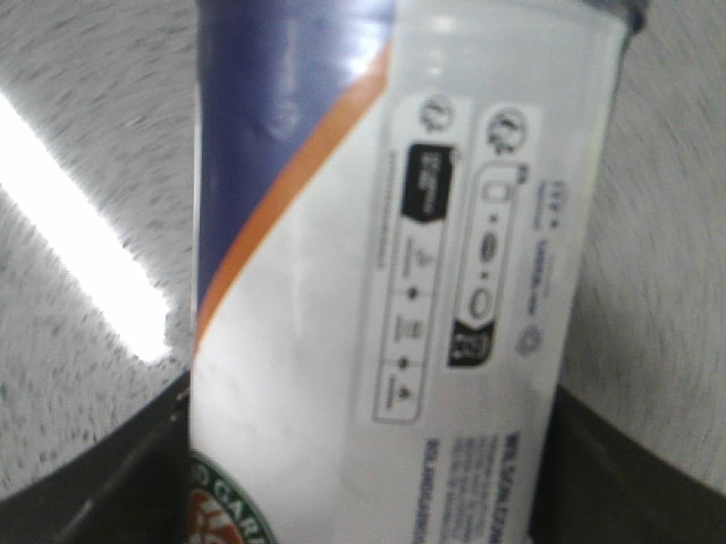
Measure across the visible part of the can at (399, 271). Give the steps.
Real span ≈ 5.6 cm
Edge pixels: (197, 267), (577, 275)
Span in the image = √((577 − 197)² + (275 − 267)²) = 380 px
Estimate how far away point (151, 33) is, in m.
0.196
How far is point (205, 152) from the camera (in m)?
0.080
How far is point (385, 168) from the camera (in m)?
0.071
